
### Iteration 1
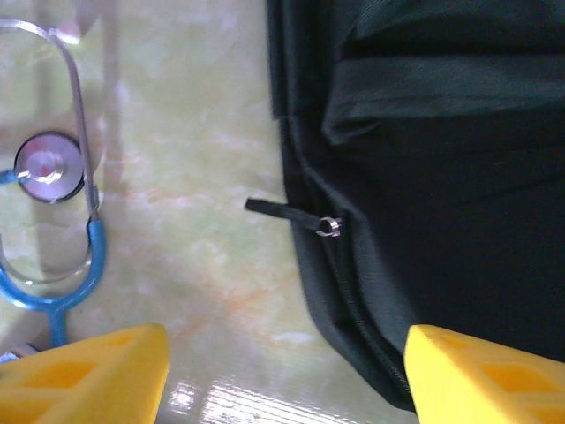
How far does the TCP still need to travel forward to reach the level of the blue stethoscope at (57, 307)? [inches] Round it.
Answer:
Roughly 4 inches ahead of the tips.
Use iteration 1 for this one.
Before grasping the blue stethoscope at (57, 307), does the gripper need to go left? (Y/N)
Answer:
Y.

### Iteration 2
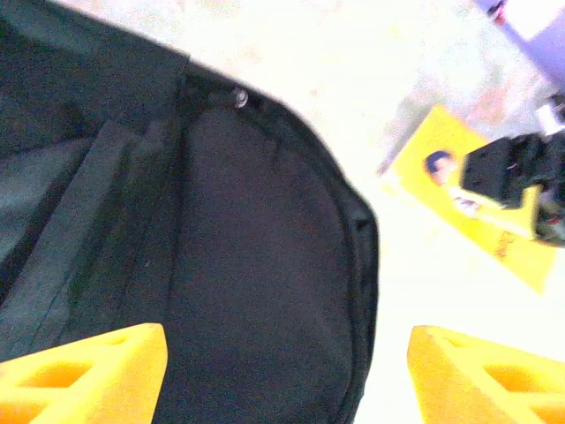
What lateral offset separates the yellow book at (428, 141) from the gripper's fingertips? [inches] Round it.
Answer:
It's 6 inches right.

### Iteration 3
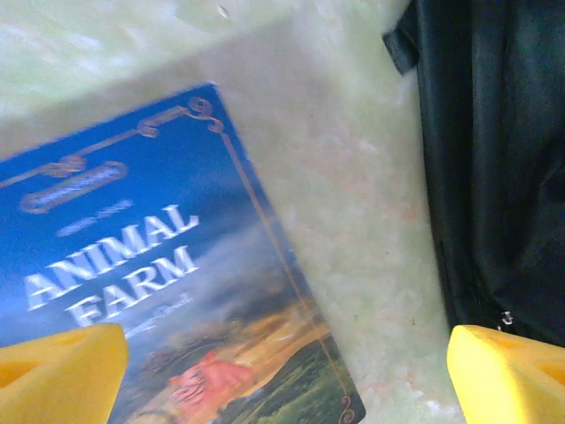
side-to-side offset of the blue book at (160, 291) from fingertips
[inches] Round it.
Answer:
2 inches left, approximately.
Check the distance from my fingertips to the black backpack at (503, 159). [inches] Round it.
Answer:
Roughly 7 inches.

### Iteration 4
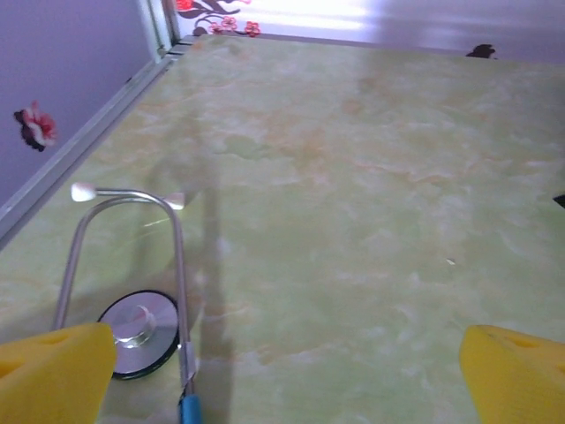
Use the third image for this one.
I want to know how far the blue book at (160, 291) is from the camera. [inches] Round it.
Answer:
I'd estimate 6 inches.
